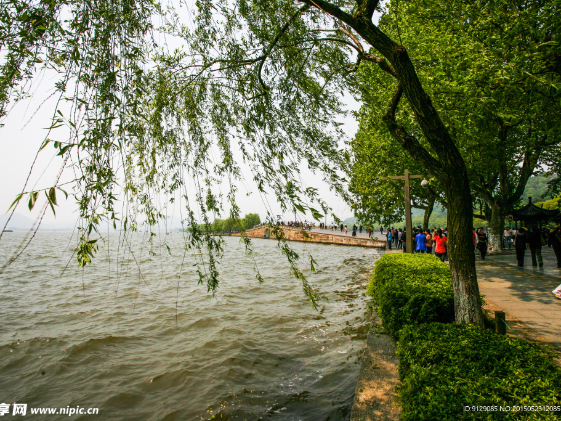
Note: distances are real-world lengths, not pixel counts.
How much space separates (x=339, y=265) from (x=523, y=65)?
55.5 feet

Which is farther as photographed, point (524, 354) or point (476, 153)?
point (476, 153)

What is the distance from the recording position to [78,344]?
7.76 metres

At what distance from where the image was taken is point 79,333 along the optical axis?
8.50 metres

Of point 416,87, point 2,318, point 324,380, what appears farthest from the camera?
point 2,318

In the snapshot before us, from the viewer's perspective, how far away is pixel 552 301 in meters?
8.24

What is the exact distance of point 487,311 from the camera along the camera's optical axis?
6.85 meters

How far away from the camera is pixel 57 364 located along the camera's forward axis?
6773mm

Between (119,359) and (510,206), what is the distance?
77.8 ft

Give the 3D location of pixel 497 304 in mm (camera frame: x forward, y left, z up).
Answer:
(8019, -5431, -2361)

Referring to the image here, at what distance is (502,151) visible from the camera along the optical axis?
589 inches

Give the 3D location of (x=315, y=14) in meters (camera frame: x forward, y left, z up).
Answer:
(5.33, -0.58, 3.24)

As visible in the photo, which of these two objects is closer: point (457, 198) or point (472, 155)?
point (457, 198)

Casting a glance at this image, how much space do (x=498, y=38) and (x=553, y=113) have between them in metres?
5.62

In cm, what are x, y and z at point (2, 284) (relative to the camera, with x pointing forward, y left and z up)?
(1599, 1363, -363)

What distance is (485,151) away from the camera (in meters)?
14.5

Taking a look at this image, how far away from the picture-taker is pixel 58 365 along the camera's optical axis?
22.1ft

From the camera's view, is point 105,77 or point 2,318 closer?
point 105,77

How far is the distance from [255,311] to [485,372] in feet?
26.8

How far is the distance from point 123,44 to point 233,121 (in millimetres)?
1669

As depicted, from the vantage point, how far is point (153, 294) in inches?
522

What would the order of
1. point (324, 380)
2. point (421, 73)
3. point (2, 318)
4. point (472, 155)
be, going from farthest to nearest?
point (472, 155), point (421, 73), point (2, 318), point (324, 380)

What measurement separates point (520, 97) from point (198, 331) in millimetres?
11178
